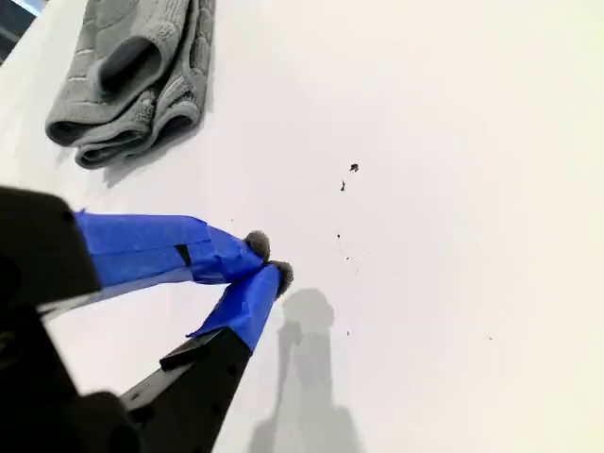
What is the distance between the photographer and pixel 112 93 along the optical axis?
0.28 metres
